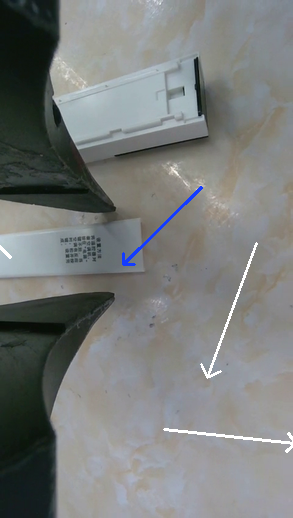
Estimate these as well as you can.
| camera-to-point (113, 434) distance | 158 millimetres |
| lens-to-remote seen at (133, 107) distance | 119 millimetres |
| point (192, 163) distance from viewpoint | 135 millimetres |
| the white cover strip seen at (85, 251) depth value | 157 millimetres |
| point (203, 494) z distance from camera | 142 millimetres |
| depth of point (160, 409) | 147 millimetres |
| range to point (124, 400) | 154 millimetres |
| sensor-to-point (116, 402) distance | 156 millimetres |
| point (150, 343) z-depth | 147 millimetres |
